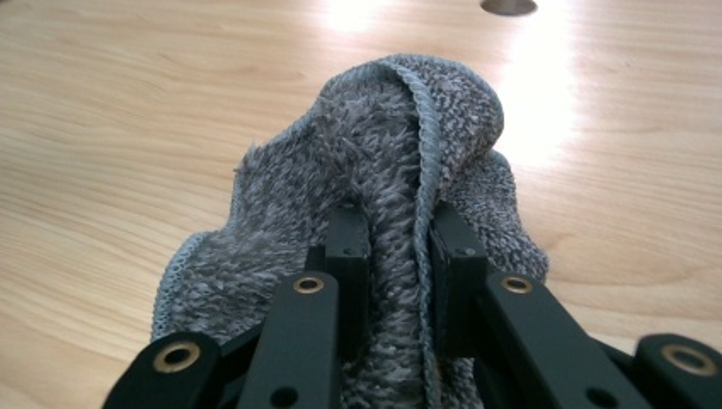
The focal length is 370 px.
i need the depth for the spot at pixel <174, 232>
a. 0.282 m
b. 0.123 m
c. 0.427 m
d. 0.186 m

d. 0.186 m

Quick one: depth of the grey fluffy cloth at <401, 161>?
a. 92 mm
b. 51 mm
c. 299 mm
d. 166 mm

a. 92 mm

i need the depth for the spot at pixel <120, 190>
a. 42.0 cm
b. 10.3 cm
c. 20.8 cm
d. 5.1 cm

c. 20.8 cm

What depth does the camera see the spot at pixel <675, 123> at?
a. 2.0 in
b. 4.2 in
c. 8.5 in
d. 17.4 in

c. 8.5 in

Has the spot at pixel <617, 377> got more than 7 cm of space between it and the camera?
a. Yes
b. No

b. No

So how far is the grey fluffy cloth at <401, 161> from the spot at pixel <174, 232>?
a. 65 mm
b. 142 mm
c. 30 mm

b. 142 mm

